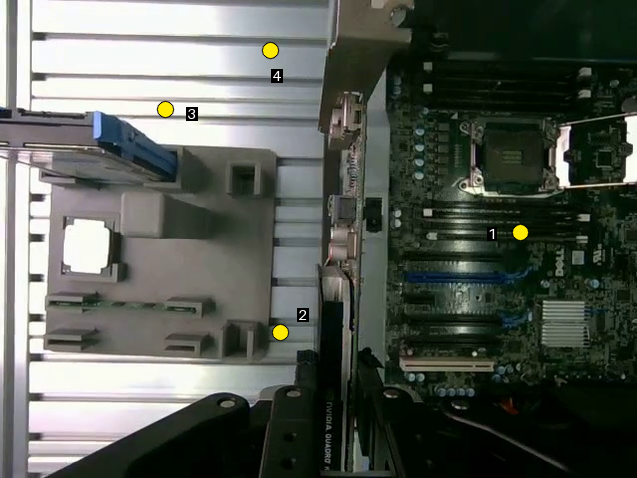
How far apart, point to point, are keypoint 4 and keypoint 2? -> 0.281 meters
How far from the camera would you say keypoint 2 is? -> 0.392 meters
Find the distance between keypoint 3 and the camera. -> 0.389 meters
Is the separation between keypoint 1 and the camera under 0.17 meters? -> no
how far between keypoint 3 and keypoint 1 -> 0.367 meters
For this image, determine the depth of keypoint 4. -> 0.389 meters
